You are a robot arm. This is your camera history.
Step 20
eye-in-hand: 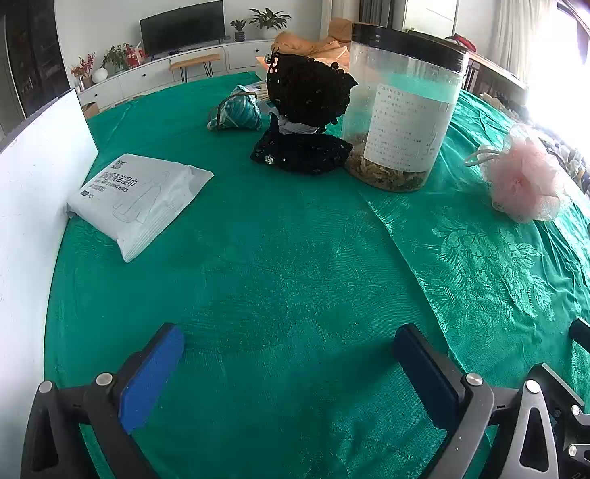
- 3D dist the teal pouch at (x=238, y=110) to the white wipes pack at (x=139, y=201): 5.3 in
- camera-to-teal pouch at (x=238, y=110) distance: 8.6 in
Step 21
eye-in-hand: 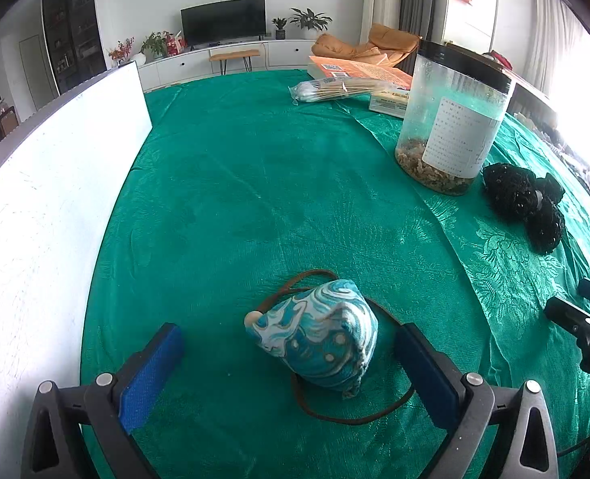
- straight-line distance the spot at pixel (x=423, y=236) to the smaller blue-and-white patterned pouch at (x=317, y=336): 4.4 in
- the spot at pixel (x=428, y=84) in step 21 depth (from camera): 5.5 in
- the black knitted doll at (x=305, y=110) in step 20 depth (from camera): 6.4 in
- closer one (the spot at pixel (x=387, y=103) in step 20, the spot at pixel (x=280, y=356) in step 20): The spot at pixel (x=280, y=356) in step 20
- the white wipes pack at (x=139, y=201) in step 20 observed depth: 5.6 in
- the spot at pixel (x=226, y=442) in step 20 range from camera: 3.0 in
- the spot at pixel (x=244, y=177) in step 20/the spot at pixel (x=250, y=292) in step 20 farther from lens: The spot at pixel (x=244, y=177) in step 20
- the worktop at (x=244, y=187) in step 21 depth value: 7.0 in
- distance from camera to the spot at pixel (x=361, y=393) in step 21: 3.6 in
